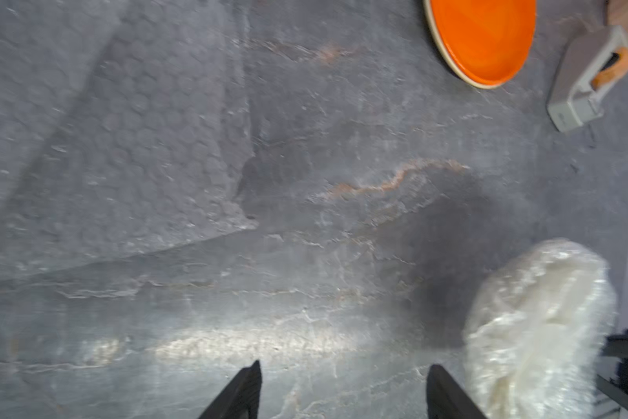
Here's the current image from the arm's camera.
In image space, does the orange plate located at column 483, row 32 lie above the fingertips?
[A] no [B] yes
B
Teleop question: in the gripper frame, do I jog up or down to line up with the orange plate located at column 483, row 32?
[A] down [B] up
B
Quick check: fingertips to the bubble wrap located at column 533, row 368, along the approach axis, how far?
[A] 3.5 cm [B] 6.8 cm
B
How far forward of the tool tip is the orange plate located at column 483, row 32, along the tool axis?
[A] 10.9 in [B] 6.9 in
A
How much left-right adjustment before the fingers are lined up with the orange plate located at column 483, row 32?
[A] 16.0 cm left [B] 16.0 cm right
B
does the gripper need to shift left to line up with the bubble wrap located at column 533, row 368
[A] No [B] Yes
A
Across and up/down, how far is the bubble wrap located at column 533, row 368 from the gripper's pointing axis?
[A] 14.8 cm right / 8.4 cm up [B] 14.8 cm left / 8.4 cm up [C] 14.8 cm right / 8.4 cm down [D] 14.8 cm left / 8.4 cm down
C
